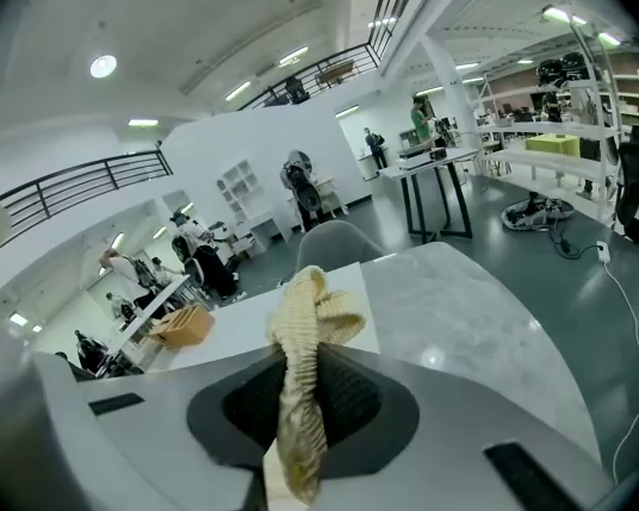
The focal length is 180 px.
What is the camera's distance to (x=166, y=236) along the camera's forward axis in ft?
19.95

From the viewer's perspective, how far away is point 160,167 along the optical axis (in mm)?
3386

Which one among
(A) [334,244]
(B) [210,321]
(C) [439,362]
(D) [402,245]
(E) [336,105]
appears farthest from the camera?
(E) [336,105]

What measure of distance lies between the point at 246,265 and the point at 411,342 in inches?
147.94

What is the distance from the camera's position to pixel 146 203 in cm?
280.8

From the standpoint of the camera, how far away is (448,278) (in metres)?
0.33

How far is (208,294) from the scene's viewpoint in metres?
3.13

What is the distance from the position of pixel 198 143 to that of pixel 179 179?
1095mm

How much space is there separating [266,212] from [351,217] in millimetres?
1642

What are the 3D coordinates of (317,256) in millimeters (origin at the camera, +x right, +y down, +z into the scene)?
(-8, 5, 806)

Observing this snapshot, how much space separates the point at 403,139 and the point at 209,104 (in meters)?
7.72

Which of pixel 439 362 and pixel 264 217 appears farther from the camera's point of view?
pixel 264 217

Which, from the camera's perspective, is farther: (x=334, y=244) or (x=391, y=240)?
(x=391, y=240)

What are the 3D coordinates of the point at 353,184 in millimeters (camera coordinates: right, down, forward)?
(699, -1456, 3503)

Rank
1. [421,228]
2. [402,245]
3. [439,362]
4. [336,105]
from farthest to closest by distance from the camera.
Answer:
[336,105], [402,245], [421,228], [439,362]

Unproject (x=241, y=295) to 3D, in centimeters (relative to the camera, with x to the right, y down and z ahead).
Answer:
(-112.6, 58.9, 242.7)

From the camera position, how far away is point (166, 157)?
131.53 inches

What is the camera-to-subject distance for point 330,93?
149.56 inches

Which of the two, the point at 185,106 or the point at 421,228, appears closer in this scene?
the point at 421,228

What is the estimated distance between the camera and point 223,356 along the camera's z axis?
0.42 m

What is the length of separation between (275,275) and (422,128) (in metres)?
4.12

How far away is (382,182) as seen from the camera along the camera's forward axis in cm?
444.9

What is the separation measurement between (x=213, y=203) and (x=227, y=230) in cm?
73.4
